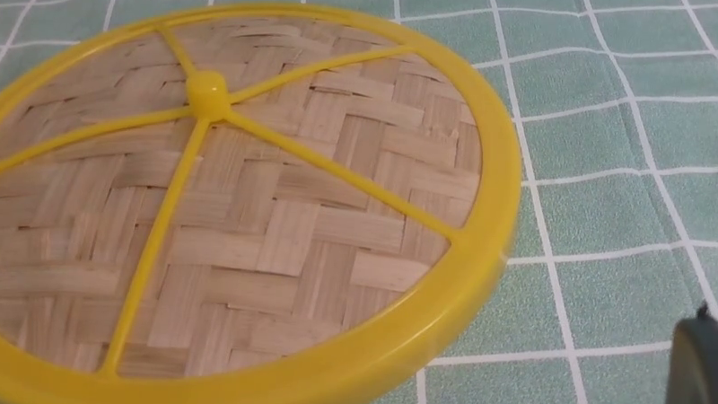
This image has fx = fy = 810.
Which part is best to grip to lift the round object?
Knob

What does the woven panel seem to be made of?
Flat bamboo strips

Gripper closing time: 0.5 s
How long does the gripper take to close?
The gripper takes 0.5 s to close.

Given pixel [585, 399] and pixel [488, 124], return the one closer to the camera.
pixel [585, 399]

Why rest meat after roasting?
Resting lets the meat hold on to more of its juices when it is cut.

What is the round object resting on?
Cloth

